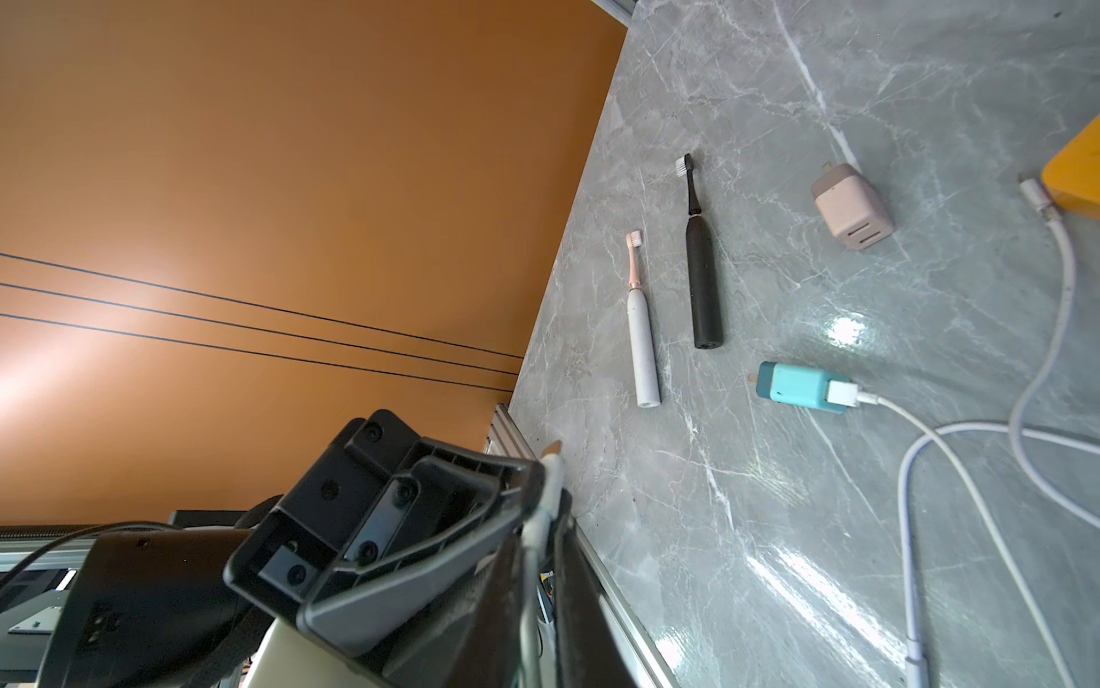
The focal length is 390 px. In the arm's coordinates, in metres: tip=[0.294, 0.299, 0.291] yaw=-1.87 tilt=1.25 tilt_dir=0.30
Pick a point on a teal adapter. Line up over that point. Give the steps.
Teal adapter: at (798, 386)
Spot straight below the gripper: (956, 543)
Gap right in the image ~ -0.044 m
Gap up in the image ~ 0.095 m
Image right, in the arm's axes = (cos(yaw), sin(yaw)) = (cos(-1.87), sin(-1.87)) = (-0.295, -0.956)
Image up, in the arm's axes = (-sin(yaw), cos(yaw)) = (0.956, -0.295)
Move = gap right * image right + gap up * image up = -0.044 * (-0.295, -0.956) + 0.095 * (0.956, -0.295) = (0.104, 0.014) m
New position = tip + move = (0.294, 0.299) + (0.104, 0.014) = (0.398, 0.313) m
Length of the move = sqrt(0.104**2 + 0.014**2) = 0.105 m
Lined up before moving (within 0.02 m)? 0.105 >= 0.02, so no
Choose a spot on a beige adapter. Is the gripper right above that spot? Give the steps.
Beige adapter: at (852, 208)
Spot straight below the gripper: (956, 543)
Gap right in the image ~ 0.024 m (measured parallel to the ground, though from here the point appears left of the landing spot)
Gap up in the image ~ 0.194 m
Image right, in the arm's axes = (cos(yaw), sin(yaw)) = (cos(-1.87), sin(-1.87)) = (-0.295, -0.956)
Image up, in the arm's axes = (-sin(yaw), cos(yaw)) = (0.956, -0.295)
Move = gap right * image right + gap up * image up = 0.024 * (-0.295, -0.956) + 0.194 * (0.956, -0.295) = (0.178, -0.080) m
New position = tip + move = (0.294, 0.299) + (0.178, -0.080) = (0.472, 0.219) m
Length of the move = sqrt(0.178**2 + (-0.080)**2) = 0.195 m
Lined up (within 0.02 m)? 0.195 >= 0.02, so no
